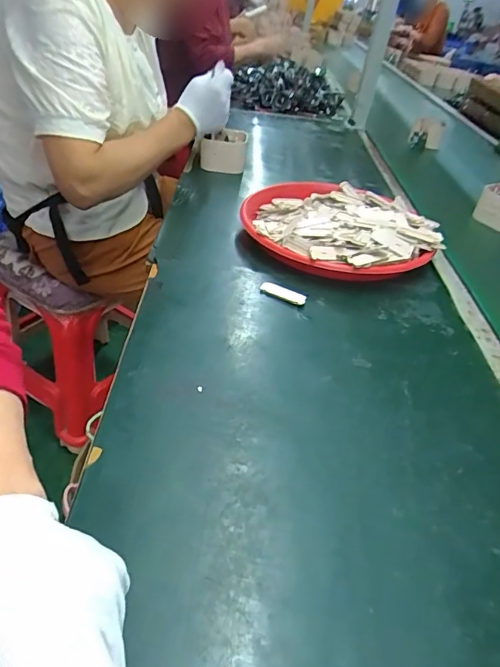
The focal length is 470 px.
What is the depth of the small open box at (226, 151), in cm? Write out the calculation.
Endpoints: (199, 151), (246, 151)
Physical span: about 9.4 cm
Span in the image = 246 - 199 = 47 px
Depth = focal length * physical span / span in the image = 470 * 9.4 / 47 = 94.0 cm
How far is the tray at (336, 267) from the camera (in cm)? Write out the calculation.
Endpoints: (240, 207), (435, 252)
Physical span: about 31.0 cm
Span in the image = sqrt((435 - 240)^2 + (252 - 207)^2) = 200 px
Depth = focal length * physical span / span in the image = 470 * 31.0 / 200 = 72.8 cm
